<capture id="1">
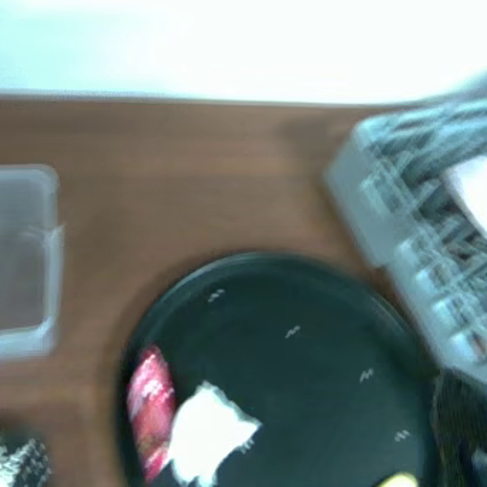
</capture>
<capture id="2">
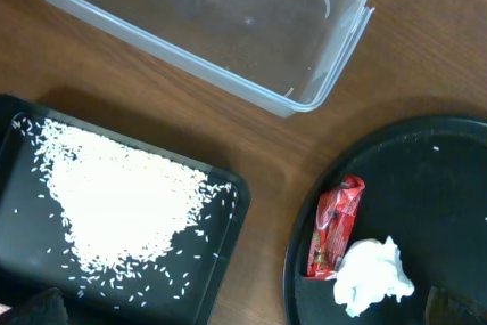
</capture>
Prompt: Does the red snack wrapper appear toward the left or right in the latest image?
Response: Right.

